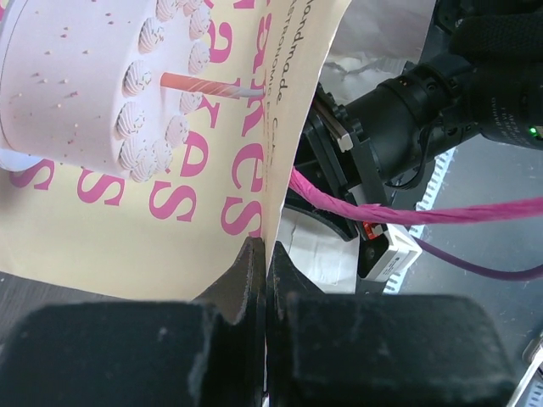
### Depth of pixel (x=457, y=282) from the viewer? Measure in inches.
Looks like 19.7in.

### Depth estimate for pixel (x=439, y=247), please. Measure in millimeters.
It's about 484mm away.

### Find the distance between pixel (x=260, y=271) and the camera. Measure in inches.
The depth is 4.1in.

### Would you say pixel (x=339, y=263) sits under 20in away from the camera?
yes

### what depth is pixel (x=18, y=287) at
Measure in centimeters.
Somewhere near 32.5cm.

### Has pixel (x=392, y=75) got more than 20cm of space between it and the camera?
yes

